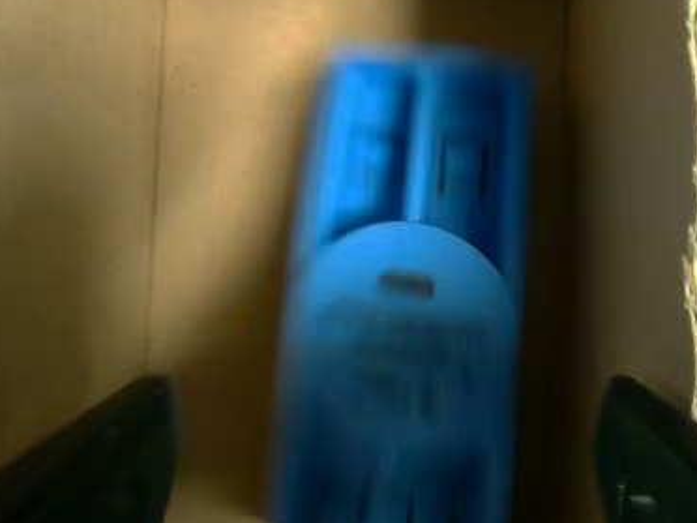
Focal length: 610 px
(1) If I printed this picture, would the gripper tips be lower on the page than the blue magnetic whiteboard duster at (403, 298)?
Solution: Yes.
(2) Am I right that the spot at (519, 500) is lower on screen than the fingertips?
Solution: Yes.
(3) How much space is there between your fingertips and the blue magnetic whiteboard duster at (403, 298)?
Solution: Around 4.4 centimeters.
